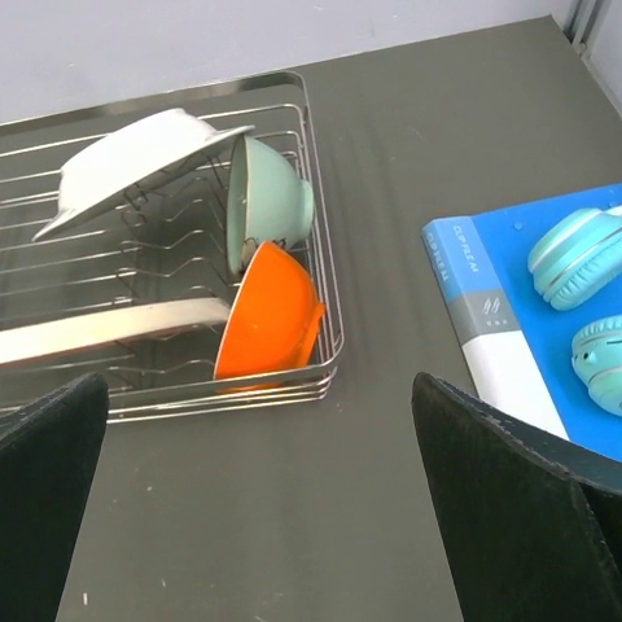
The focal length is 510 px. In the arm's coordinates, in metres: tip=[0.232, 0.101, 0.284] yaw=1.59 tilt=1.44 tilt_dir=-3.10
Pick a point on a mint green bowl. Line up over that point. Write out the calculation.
Mint green bowl: at (270, 204)
Going straight down, the gripper lands at: (331, 537)
Gap right in the picture ≈ -0.022 m
Gap up in the picture ≈ 0.213 m
Picture right, in the arm's axes = (cos(yaw), sin(yaw)) = (cos(1.59), sin(1.59)) = (-0.019, 1.000)
Picture up, in the arm's axes = (-sin(yaw), cos(yaw)) = (-1.000, -0.019)
Move = gap right * picture right + gap up * picture up = -0.022 * (-0.019, 1.000) + 0.213 * (-1.000, -0.019) = (-0.213, -0.026) m
New position = tip + move = (0.232, 0.101) + (-0.213, -0.026) = (0.019, 0.075) m
Length of the move = sqrt((-0.213)^2 + (-0.026)^2) = 0.215 m
Already lined up (within 0.02 m)? 0.215 >= 0.02, so no
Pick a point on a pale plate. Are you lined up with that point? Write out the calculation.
Pale plate: at (26, 344)
Going straight down, the gripper lands at: (331, 537)
Gap right in the picture ≈ -0.180 m
Gap up in the picture ≈ 0.098 m
Picture right, in the arm's axes = (cos(yaw), sin(yaw)) = (cos(1.59), sin(1.59)) = (-0.019, 1.000)
Picture up, in the arm's axes = (-sin(yaw), cos(yaw)) = (-1.000, -0.019)
Move = gap right * picture right + gap up * picture up = -0.180 * (-0.019, 1.000) + 0.098 * (-1.000, -0.019) = (-0.095, -0.182) m
New position = tip + move = (0.232, 0.101) + (-0.095, -0.182) = (0.137, -0.081) m
Length of the move = sqrt((-0.095)^2 + (-0.182)^2) = 0.205 m
Lined up (within 0.02 m)? 0.205 >= 0.02, so no
